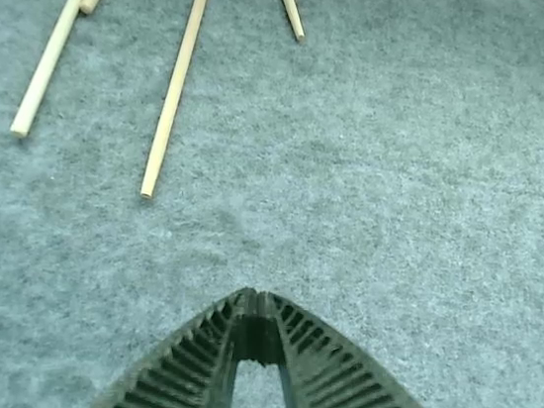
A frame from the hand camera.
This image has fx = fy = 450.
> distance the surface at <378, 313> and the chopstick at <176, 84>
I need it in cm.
Approximately 13.9 cm.
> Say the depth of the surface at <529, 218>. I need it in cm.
About 22.9 cm.
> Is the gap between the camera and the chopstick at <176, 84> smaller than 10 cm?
no
